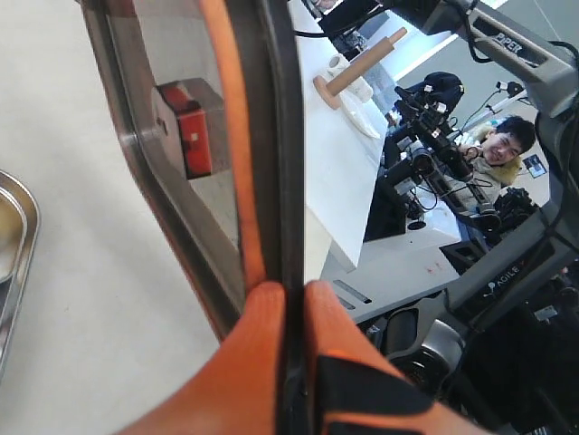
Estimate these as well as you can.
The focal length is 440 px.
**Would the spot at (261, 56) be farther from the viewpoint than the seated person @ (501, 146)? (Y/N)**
N

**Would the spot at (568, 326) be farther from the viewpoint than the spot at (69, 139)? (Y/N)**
Y

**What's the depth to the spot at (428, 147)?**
5ft

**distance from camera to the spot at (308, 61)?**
5ft

